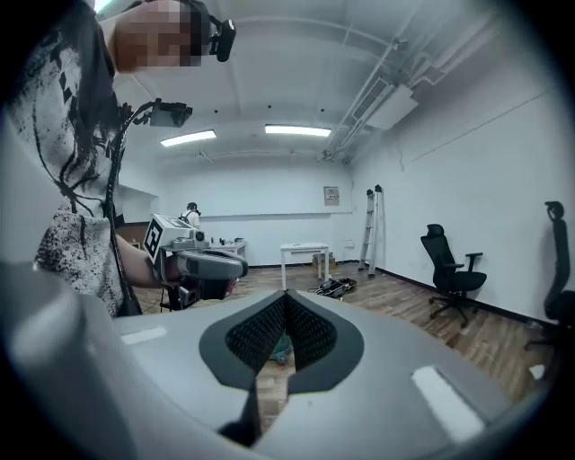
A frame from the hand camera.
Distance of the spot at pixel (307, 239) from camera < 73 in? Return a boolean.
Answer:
False
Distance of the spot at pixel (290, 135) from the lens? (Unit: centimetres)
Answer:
279.2
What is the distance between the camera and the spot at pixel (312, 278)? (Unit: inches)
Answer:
105.2
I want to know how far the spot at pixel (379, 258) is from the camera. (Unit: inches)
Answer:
102.1
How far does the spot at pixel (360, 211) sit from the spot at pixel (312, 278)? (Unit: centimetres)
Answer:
207.9
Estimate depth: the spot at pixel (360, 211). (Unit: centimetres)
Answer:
326.4
